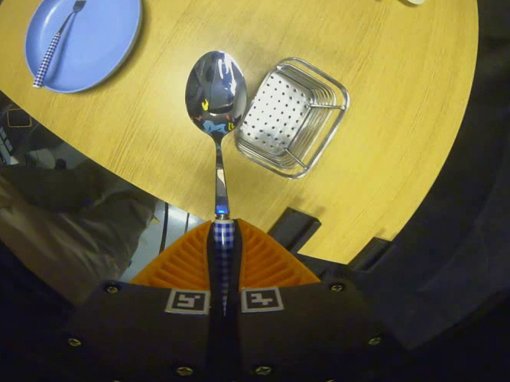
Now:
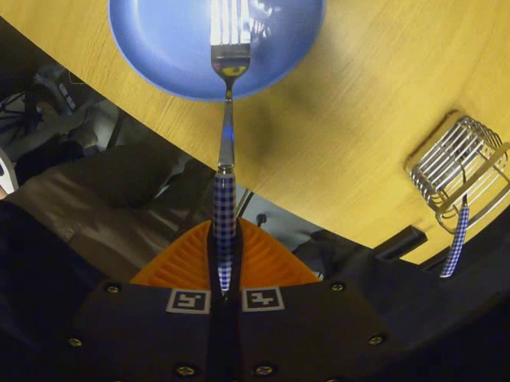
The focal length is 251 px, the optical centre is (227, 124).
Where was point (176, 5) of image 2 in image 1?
[61, 34]
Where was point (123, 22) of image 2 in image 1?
[30, 46]
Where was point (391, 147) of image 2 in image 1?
hidden
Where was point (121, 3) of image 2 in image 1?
[30, 34]
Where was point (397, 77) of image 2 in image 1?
hidden
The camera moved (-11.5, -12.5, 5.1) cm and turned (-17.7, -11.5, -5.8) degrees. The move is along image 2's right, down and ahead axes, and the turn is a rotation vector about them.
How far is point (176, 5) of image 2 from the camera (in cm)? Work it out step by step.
In image 1: (61, 34)
Lens distortion: too large to triangulate
Depth by eye ≈ 20.4 cm
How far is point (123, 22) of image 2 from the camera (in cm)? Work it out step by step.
In image 1: (30, 46)
Lens distortion: too large to triangulate
Depth by eye ≈ 20.4 cm
